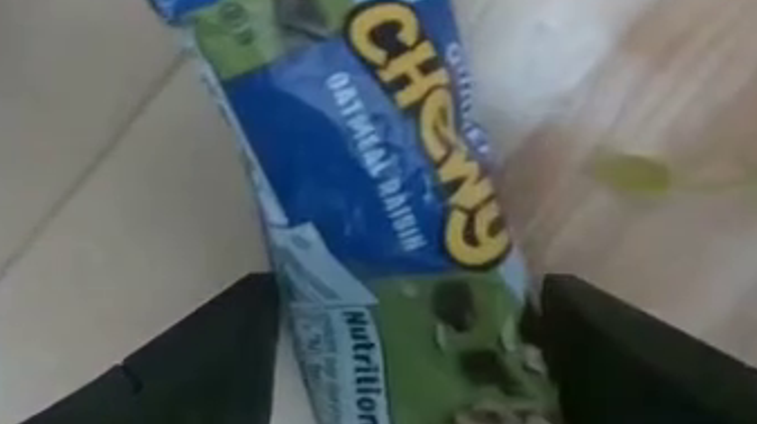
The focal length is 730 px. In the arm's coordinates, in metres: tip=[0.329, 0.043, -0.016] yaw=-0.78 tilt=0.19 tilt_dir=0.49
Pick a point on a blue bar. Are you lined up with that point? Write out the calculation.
Blue bar: at (385, 218)
Going straight down, the gripper lands at: (411, 299)
Gap right in the image ≈ -0.006 m
Gap up in the image ≈ 0.016 m
Image right, in the arm's axes = (cos(yaw), sin(yaw)) = (cos(-0.78), sin(-0.78)) = (0.711, -0.703)
Image up, in the arm's axes = (-sin(yaw), cos(yaw)) = (0.703, 0.711)
Move = gap right × image right + gap up × image up = -0.006 × (0.711, -0.703) + 0.016 × (0.703, 0.711) = (0.007, 0.016) m
Target = tip + move = (0.329, 0.043) + (0.007, 0.016) = (0.336, 0.059) m
Distance to move = √(0.007² + 0.016²) = 0.017 m
Lined up (within 0.02 m)? 0.017 < 0.02, so yes
